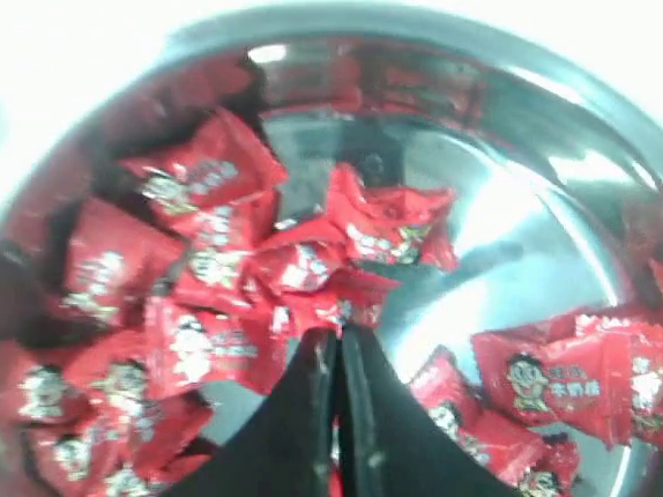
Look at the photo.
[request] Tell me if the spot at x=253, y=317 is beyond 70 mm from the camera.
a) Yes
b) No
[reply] a
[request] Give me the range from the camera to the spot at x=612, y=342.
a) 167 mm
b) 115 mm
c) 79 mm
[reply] a
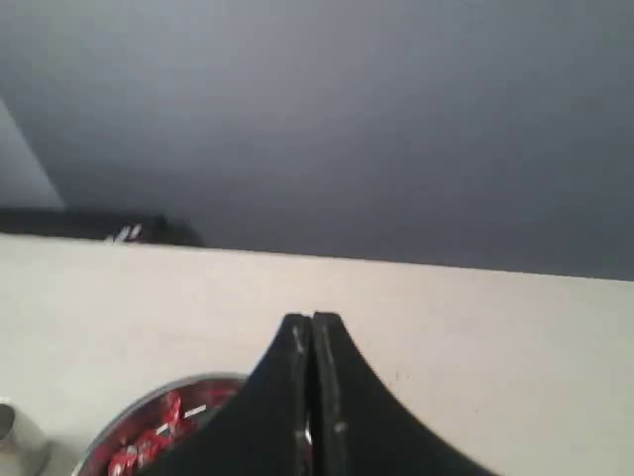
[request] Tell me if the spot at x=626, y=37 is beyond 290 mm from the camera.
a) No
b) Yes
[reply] b
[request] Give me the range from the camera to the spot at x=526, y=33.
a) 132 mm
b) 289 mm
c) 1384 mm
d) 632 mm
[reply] d
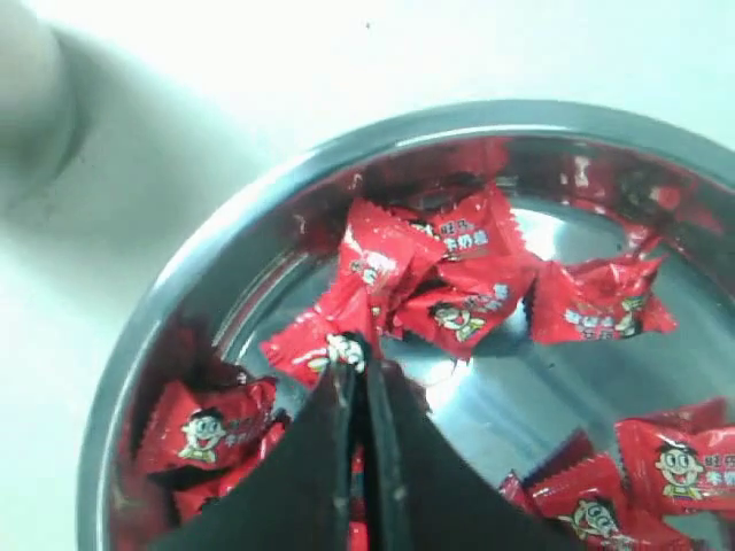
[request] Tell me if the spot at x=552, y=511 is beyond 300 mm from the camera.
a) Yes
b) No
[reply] b
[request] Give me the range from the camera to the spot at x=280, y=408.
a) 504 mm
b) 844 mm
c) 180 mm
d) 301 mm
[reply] c
